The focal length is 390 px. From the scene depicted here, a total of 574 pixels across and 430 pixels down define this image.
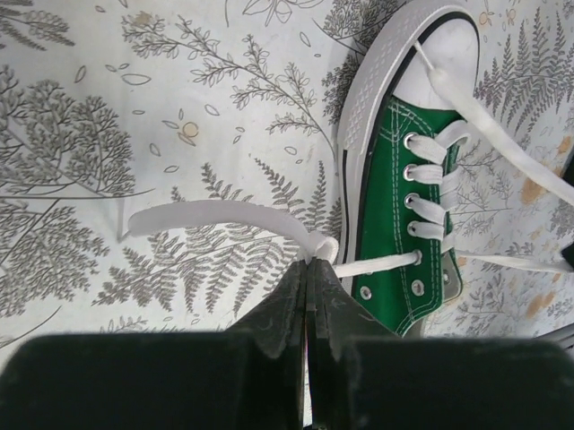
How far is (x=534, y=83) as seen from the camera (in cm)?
31.9

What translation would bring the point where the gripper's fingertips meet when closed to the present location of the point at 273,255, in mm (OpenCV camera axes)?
(-18, 5, 96)

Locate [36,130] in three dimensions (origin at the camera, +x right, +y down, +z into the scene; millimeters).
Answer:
(-100, -34, 162)

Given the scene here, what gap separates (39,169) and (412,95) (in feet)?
0.586

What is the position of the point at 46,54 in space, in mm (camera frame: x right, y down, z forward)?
(-92, -62, 154)

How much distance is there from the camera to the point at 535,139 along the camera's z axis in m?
0.352

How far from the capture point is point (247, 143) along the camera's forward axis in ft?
0.683

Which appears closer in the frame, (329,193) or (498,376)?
(498,376)

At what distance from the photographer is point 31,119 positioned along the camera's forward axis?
0.160 metres

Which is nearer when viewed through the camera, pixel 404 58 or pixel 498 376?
pixel 498 376

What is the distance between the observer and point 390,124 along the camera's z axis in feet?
0.681

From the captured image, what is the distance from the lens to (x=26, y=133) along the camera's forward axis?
0.527 feet

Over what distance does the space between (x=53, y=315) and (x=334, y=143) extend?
175 mm

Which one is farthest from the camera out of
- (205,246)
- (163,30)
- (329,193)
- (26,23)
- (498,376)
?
(329,193)

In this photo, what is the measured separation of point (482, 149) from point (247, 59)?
0.223 metres

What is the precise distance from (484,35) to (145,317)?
292 mm

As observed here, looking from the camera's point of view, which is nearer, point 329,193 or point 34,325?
point 34,325

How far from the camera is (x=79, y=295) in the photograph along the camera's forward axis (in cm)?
19.5

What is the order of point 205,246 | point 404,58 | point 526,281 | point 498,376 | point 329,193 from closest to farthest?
point 498,376 → point 404,58 → point 205,246 → point 329,193 → point 526,281

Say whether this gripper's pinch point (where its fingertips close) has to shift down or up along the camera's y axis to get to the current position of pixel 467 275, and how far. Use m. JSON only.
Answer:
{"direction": "down", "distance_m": 0.042}

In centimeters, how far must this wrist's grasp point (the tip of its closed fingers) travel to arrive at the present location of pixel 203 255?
9.1

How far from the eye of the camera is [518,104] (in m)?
0.318

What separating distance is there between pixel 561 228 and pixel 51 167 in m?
0.534

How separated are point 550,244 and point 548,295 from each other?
0.106m

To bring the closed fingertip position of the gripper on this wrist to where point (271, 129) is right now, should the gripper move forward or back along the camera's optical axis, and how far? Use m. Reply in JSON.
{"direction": "forward", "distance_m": 0.063}

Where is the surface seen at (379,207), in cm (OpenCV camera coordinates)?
(5.6, -0.5, 22.7)

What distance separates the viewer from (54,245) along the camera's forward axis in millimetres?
181
